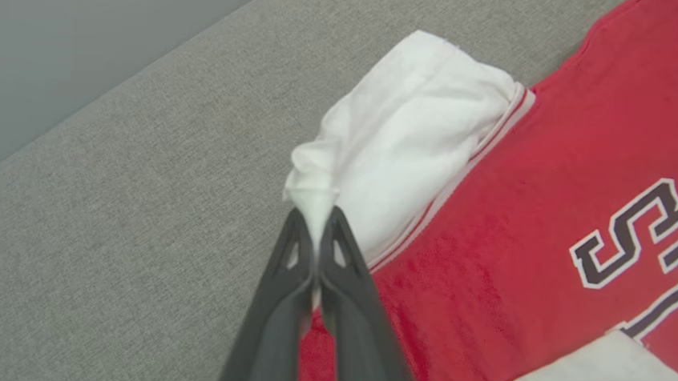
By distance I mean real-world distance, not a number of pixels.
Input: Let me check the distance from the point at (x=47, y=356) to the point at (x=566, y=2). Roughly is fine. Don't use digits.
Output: Three hundred seventy-seven millimetres
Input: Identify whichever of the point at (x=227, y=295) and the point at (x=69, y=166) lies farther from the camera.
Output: The point at (x=69, y=166)
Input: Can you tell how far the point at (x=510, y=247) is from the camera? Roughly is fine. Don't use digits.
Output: Two hundred one millimetres
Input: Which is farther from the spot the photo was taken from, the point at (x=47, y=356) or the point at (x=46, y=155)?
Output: The point at (x=46, y=155)
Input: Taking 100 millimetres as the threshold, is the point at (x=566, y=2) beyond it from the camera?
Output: Yes
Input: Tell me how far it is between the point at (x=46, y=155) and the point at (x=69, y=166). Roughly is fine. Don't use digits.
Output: Twenty-six millimetres
